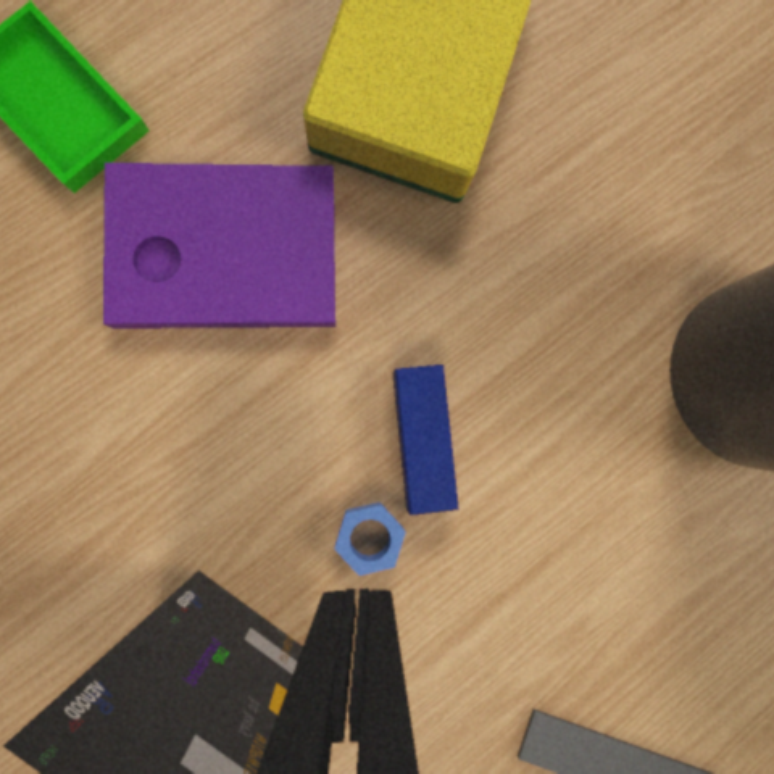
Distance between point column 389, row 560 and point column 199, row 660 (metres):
0.09 metres
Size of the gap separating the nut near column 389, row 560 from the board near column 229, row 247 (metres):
0.08 metres
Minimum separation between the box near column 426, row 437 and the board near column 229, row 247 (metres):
0.03 metres
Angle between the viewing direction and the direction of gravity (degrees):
5°
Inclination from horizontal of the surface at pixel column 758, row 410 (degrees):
89°
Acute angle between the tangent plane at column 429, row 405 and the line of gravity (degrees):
90°
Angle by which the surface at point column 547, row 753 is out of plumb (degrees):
90°
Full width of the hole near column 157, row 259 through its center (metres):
0.02 metres
